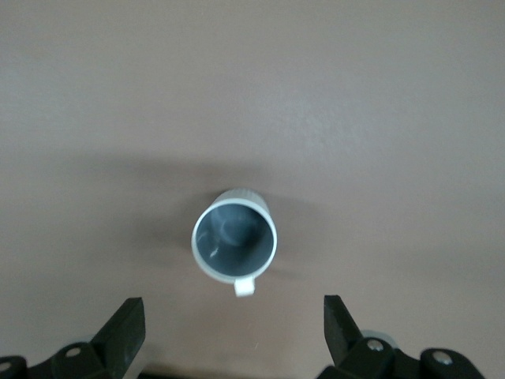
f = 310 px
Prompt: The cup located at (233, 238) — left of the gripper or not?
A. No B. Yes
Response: B.

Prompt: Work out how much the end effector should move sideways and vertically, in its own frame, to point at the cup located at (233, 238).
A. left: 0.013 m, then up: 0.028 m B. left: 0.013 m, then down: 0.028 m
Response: B.

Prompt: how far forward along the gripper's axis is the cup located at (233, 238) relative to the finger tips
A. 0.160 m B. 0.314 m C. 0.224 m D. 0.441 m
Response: C.

